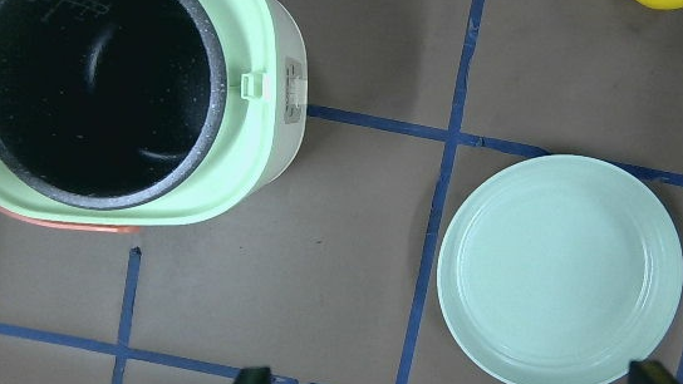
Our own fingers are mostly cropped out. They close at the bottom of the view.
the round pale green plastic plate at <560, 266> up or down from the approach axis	down
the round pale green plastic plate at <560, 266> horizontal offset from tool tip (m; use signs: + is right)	+0.120
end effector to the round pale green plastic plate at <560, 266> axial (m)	0.327
